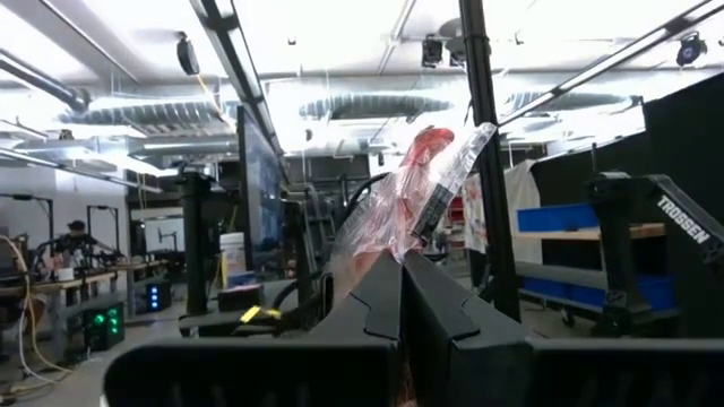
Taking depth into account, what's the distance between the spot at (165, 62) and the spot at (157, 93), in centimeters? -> 44.7 centimeters
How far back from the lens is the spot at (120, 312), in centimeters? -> 434.7 centimeters
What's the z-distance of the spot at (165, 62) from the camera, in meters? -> 3.962 meters
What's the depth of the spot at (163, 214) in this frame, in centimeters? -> 543.2 centimeters
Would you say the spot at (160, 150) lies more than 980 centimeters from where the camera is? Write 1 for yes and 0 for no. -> 0
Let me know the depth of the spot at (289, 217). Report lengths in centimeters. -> 57.8 centimeters
